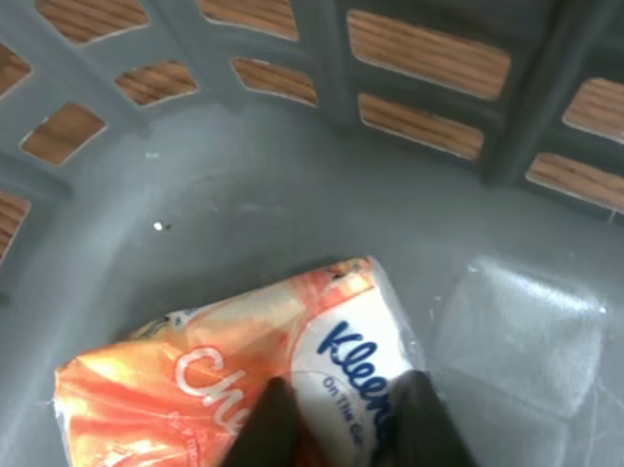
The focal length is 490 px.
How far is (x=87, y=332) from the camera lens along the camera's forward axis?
134mm

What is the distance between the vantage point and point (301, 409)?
78 millimetres

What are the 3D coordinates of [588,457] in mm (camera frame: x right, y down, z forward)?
(61, 49, 105)

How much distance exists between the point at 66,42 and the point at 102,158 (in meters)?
0.035

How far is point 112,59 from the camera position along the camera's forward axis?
111mm

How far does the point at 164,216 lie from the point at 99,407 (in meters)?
0.058

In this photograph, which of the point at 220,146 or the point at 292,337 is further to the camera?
the point at 220,146

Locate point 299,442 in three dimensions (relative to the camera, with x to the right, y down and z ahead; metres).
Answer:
(-0.002, 0.031, 0.074)

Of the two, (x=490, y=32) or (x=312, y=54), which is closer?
(x=490, y=32)

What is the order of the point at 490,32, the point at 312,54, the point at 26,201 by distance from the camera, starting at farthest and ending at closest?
the point at 26,201 → the point at 312,54 → the point at 490,32

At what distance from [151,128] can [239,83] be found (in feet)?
0.097

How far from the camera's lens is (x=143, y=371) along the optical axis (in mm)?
93

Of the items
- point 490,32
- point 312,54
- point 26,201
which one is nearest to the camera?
point 490,32

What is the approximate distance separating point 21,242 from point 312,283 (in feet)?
0.259

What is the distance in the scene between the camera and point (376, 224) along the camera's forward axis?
0.410 ft

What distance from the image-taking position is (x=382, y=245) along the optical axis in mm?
124

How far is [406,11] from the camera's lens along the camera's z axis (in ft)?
0.240

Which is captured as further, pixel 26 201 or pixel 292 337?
pixel 26 201

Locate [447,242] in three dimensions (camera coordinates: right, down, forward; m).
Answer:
(0.034, 0.002, 0.120)

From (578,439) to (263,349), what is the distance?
7.4cm

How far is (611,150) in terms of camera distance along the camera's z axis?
0.261 ft

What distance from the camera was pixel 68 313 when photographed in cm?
13.5
